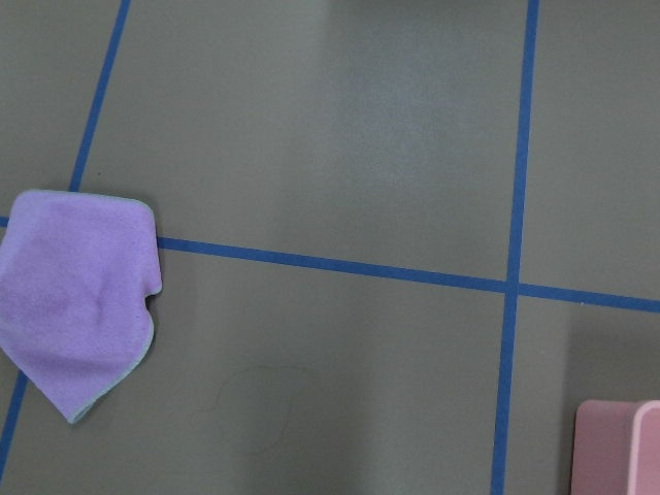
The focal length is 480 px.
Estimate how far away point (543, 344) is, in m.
0.385
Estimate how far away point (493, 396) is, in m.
0.380
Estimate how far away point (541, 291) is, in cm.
39.4
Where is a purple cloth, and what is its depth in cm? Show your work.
Pixel: (78, 253)
Endpoints: (80, 193), (80, 417)
Span in pixels = 417 − 193 = 224 px
Physical span ≈ 18.4 cm
Depth = focal length × physical span / span in pixels = 480 × 18.4 / 224 = 39.4 cm
